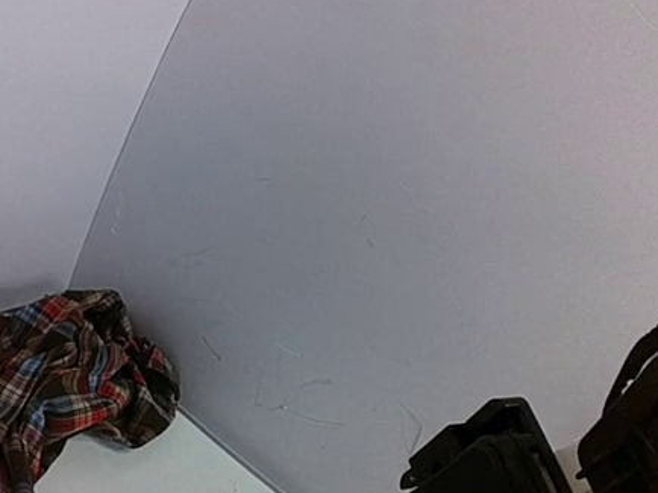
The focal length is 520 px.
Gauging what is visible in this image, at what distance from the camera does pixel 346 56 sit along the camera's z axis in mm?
639

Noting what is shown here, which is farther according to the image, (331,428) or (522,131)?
(331,428)

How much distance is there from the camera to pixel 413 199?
0.632 metres

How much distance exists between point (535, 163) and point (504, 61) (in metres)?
0.126

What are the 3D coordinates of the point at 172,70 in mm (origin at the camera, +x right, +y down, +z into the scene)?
(-234, -271, 732)

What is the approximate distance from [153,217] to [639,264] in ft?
2.242

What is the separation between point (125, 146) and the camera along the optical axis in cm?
77.8

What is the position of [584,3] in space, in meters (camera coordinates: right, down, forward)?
(0.309, -0.290, 0.523)

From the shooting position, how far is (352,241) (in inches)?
26.29

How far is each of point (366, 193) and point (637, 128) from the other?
34.8cm

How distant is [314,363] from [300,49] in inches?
16.89

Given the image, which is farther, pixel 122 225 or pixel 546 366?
pixel 122 225

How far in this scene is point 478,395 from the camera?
24.65 inches

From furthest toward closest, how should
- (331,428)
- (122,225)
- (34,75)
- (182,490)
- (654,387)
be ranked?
(122,225) > (331,428) > (182,490) > (34,75) > (654,387)

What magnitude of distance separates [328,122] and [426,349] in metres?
0.318

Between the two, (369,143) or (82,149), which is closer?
(369,143)

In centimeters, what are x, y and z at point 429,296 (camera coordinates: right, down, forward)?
(12.7, 6.2, 63.8)

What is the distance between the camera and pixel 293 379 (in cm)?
71.7

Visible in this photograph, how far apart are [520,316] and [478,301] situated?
56mm

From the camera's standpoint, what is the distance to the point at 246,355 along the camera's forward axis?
0.739m

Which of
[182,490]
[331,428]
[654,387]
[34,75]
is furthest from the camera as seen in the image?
[331,428]

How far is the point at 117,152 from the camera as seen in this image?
0.781 metres

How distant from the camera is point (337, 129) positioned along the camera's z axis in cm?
65.7
